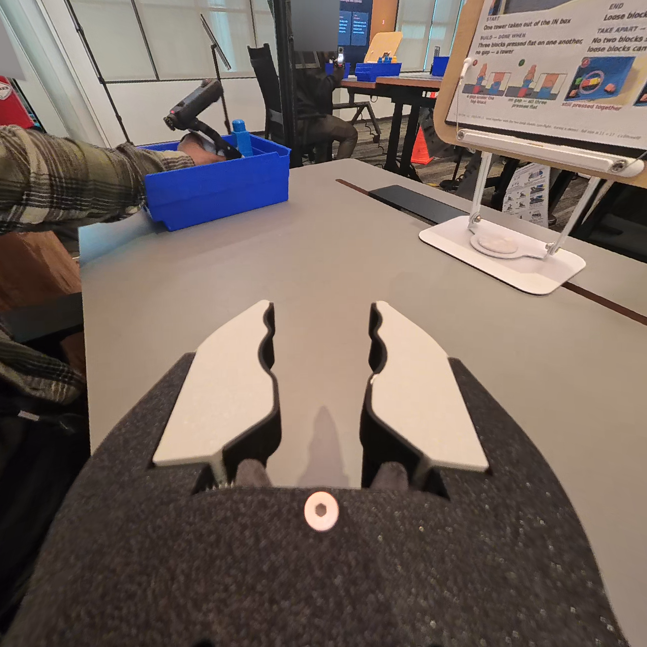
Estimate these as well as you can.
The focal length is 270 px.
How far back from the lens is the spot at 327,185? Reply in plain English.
I'd estimate 702 mm.

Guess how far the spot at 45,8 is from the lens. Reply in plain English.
Close to 2838 mm.

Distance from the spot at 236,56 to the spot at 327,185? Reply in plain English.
Best guess: 5109 mm.

